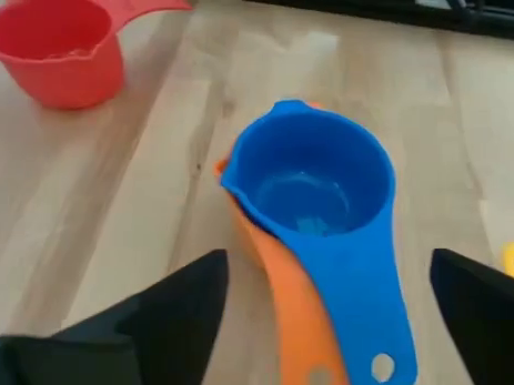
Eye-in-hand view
which way should the red cup at (49, 37) move sideways to be horizontally centered in the image? one word please.

right

In the camera image, is the red cup at (49, 37) up or down from the orange cup at (315, 381)?

up

Moving the orange cup at (315, 381) so it sits at the red cup at (49, 37): farther from the camera, or closer to the camera?

farther

So, is the blue cup within 2 centimeters of the straight line the gripper's pointing along? Return a boolean.

True

Is the orange cup at (315, 381) on the right-hand or left-hand side of the red cup at (49, 37) in this picture?

right

Hey, if I nudge the gripper 5 centimeters forward, are the fingertips going to end up past the blue cup at (308, 178)? Return a boolean.

False

